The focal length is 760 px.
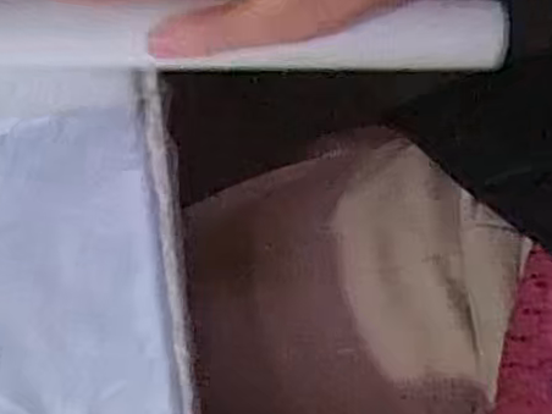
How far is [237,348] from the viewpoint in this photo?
46.1 centimetres

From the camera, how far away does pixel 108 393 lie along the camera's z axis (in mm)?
352

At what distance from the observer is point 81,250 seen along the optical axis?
1.204 feet

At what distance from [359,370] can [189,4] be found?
0.237 m

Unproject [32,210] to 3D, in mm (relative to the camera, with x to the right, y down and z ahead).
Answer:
(-122, 2, 368)

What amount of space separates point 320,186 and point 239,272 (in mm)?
79

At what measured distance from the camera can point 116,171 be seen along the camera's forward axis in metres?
0.379

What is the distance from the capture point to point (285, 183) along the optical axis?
523mm

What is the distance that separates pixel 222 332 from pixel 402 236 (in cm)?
12.0

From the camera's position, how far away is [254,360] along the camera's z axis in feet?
1.511

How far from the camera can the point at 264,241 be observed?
0.496 m

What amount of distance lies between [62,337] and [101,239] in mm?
49

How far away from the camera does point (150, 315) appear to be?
0.365 m

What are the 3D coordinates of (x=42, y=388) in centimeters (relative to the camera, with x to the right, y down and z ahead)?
(-10.9, 8.3, 35.1)

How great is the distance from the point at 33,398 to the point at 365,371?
0.198m

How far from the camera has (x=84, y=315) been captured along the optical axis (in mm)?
360

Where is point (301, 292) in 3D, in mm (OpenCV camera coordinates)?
(12, 50, 476)

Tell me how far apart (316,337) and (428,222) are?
0.093 meters
